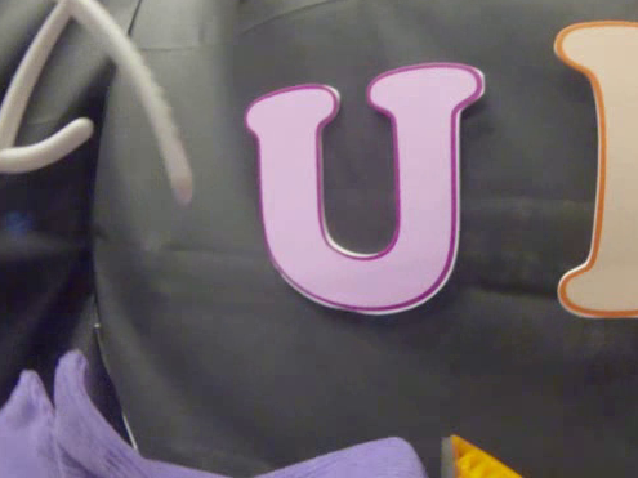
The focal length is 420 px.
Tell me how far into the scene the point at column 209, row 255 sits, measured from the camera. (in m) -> 0.548 m
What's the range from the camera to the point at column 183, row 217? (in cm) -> 57.2 cm
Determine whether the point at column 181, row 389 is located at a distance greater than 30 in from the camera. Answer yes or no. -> no
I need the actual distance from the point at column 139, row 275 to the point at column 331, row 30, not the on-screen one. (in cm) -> 48.1 cm
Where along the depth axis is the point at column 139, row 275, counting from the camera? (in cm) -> 61.3 cm
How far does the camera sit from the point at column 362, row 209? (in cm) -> 44.3 cm
